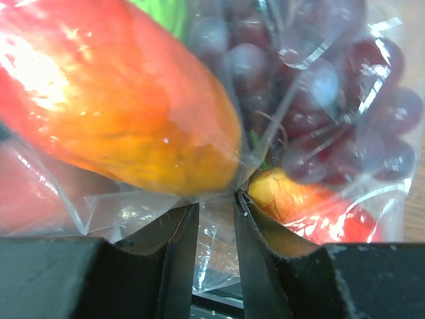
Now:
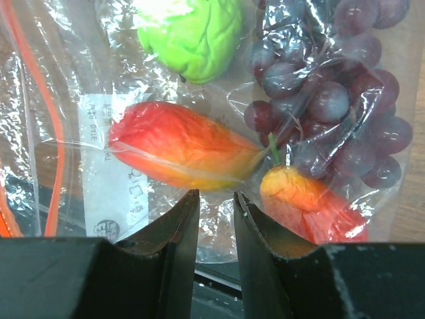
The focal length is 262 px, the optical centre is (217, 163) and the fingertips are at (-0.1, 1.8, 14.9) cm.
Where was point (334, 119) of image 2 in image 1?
[321, 105]
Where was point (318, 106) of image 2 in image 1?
[298, 91]
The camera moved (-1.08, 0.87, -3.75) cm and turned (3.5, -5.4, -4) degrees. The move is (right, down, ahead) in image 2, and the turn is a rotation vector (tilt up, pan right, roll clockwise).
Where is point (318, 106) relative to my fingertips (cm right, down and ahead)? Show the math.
Match in image 1: (298, 91)
Lens distortion: small
With the camera's turn undone = (298, 91) rotated by (-3.5, 5.4, 4) degrees = (329, 113)
Shift in x = 329 − 318 = 11 px
Pixels from centre = 329 − 217 = 112 px
Depth = (focal length × move right − pixels from centre × move ahead) / shift = (262 × (-1.08) − 112 × (-3.75)) / 11 = (-282.96 − (-420)) / 11 = 137.04 / 11 = 12.5 cm
Right of the camera = (x − centre x) × depth / focal length = (318 − 217) × 12.5 / 262 = 4.8 cm
Down from the camera = (y − centre y) × depth / focal length = (106 − 163) × 12.5 / 262 = -2.7 cm
Offset = (right, down, depth) − fingertips = (4.8, -2.7, 12.5) − (-0.1, 1.8, 14.9) = (4.9, -4.5, -2.4) cm
Would closing now pinch that exact spot? no
